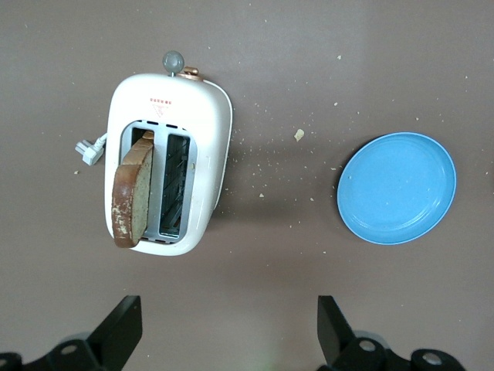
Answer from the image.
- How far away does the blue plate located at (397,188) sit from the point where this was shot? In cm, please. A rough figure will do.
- 52 centimeters
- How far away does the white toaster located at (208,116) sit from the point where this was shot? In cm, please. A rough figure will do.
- 33 centimeters
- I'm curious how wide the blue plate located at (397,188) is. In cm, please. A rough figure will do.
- 20 centimeters
